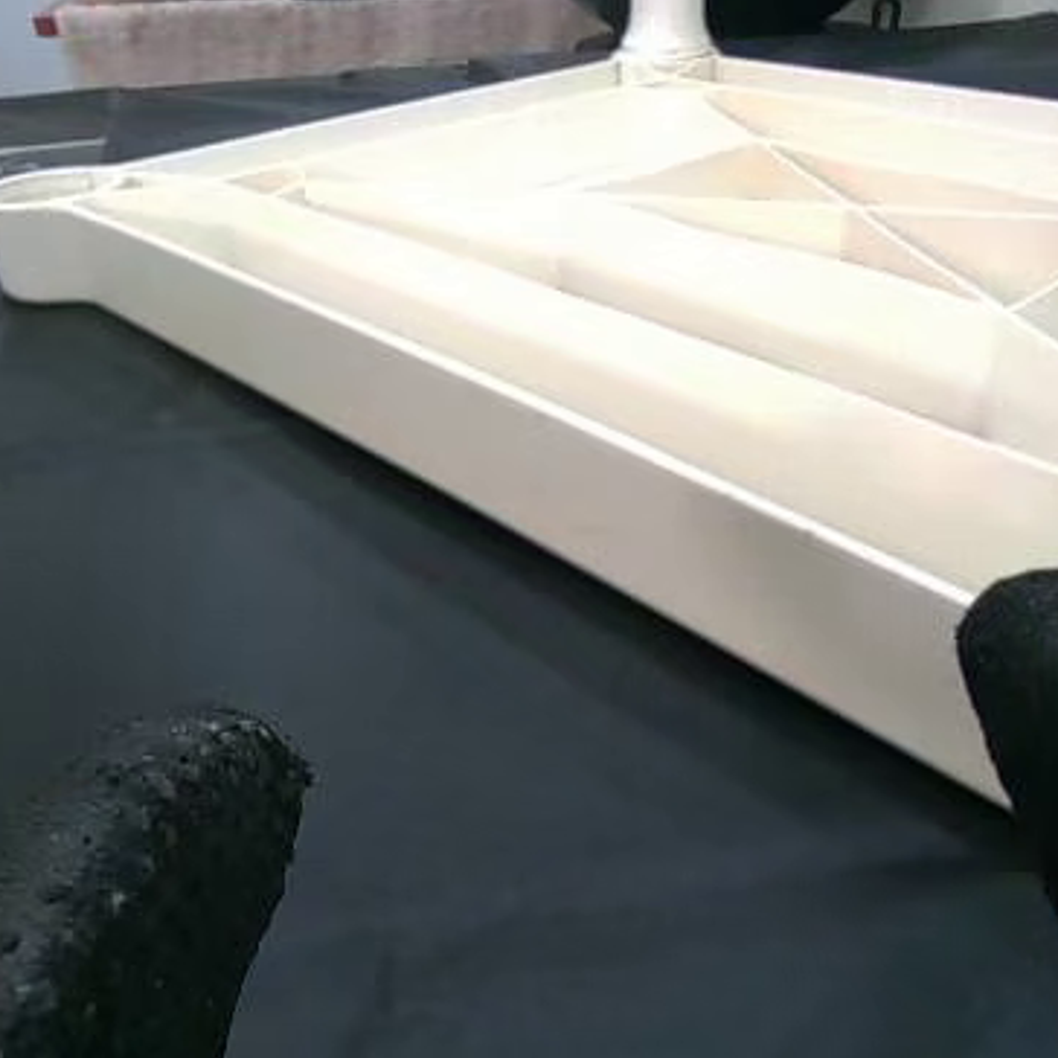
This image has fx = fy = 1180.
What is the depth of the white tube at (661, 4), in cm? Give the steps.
Physical size ≈ 3.2 cm
Opposite edges: (632, 4), (704, 4)
Apparent size = 704 − 632 = 72 px
Distance = focal length × physical size / apparent size = 1180 × 3.2 / 72 = 52.4 cm
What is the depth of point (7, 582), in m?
0.28
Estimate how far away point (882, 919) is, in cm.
19.1
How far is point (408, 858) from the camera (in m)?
0.21
